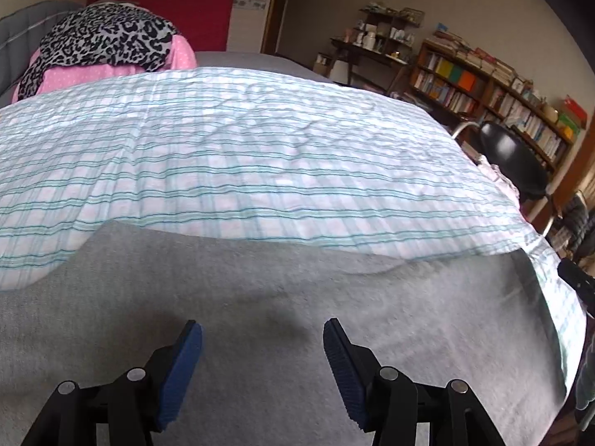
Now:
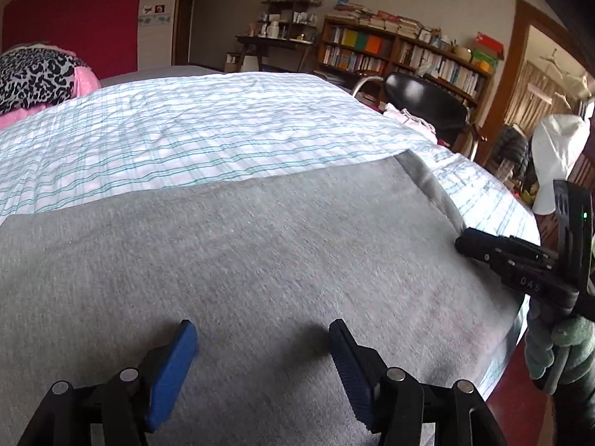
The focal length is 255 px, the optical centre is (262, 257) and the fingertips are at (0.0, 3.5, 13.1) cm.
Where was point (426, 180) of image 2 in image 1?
[530, 281]
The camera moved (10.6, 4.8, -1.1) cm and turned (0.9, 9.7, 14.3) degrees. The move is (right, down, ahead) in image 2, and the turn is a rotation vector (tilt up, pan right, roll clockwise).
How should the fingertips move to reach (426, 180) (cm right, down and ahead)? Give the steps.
Match in image 1: (530, 281)
Lens distortion: significant, but it mostly cancels in the depth
Corrected for the turn = (530, 281) rotated by (-0.9, -9.7, -14.3) degrees = (451, 229)
Shift in y = 229 − 180 = 49 px
Pixels from centre = 229 − 257 = -28 px
Depth = (focal length × move down − pixels from centre × move ahead) ÷ shift = (255 × 4.8 − (-28) × (-1.1)) ÷ 49 = (1224 − 30.8) ÷ 49 = 1193.2 ÷ 49 = 24.4 cm
Right of the camera ≈ 19.3 cm
Down from the camera ≈ -9.0 cm
From the fingertips = (right, down, depth) − fingertips = (19.3, -9.0, 24.4) − (0.0, 3.5, 13.1) = (19.3, -12.5, 11.3) cm
Between the fingers? no
